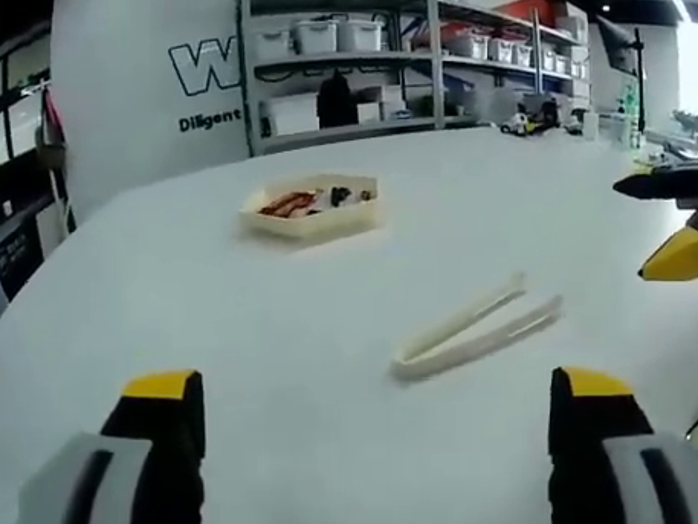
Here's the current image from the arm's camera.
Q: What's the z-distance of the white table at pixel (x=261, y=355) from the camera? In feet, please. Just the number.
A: 0.7
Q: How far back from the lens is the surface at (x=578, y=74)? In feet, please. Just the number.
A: 9.4
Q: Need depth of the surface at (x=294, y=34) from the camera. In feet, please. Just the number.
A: 5.8
